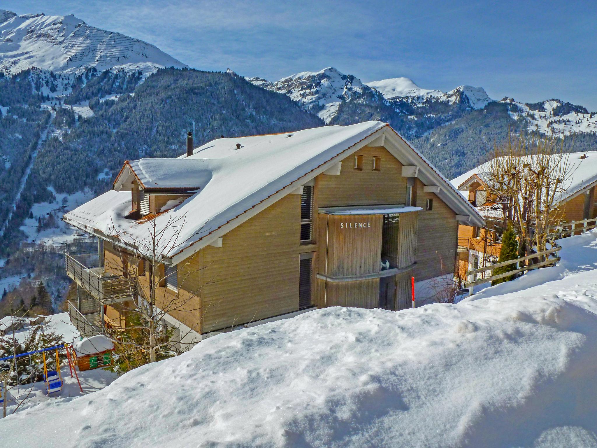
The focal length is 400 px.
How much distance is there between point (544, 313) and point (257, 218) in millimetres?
8246

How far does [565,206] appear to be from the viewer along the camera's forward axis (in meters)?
25.4

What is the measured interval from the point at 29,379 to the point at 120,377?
11077 mm

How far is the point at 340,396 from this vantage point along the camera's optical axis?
400 cm

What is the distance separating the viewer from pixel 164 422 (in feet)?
12.7

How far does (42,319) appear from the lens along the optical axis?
23.1m

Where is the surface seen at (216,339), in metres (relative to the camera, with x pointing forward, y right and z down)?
(6.23, -1.27, 1.78)

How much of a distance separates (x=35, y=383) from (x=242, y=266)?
776 cm

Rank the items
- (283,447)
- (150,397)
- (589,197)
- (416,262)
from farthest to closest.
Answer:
(589,197), (416,262), (150,397), (283,447)

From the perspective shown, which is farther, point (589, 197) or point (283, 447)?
point (589, 197)

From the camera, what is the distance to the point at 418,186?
17.2 meters

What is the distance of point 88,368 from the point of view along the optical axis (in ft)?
45.9

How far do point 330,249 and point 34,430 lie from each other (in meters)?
10.4

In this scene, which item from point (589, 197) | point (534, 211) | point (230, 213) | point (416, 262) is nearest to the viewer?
point (230, 213)

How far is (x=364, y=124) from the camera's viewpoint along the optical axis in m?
15.0

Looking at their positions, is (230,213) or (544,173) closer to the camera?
(230,213)

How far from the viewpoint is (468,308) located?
6.84 m

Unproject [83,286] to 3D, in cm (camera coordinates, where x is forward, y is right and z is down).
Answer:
(1589, -847, 247)

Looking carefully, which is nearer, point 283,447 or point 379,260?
point 283,447

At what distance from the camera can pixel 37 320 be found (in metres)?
21.5

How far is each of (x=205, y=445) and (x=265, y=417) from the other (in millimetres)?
621

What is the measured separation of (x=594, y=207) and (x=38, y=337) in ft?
112

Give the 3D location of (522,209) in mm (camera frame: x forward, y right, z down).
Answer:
(21438, 11946, -768)
